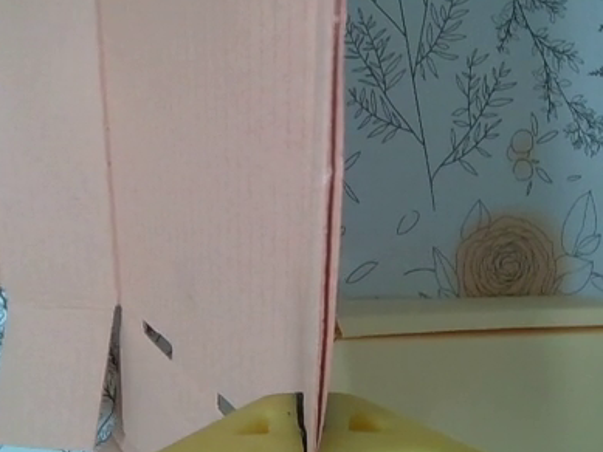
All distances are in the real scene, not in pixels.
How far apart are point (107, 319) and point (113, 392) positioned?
0.083ft

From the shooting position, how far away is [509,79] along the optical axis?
22.5 cm

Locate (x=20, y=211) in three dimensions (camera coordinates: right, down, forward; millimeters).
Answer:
(-94, -5, 203)

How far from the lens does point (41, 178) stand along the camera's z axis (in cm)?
20.2

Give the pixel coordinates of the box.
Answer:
(188,58)

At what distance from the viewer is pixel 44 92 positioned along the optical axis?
0.197 m

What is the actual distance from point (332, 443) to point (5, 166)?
170 mm

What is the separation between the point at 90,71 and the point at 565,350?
174 millimetres

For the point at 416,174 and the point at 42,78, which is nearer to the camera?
the point at 42,78

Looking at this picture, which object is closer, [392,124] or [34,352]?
[34,352]

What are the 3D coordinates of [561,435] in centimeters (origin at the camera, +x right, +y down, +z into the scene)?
(8.1, 6.5, 19.0)

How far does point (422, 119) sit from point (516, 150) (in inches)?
1.54

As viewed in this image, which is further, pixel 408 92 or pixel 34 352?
pixel 408 92

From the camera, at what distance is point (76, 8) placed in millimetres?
188

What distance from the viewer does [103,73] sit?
7.61 inches

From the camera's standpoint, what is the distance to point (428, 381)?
7.13 inches

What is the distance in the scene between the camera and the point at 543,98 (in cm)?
22.8

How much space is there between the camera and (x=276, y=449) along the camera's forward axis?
0.074m
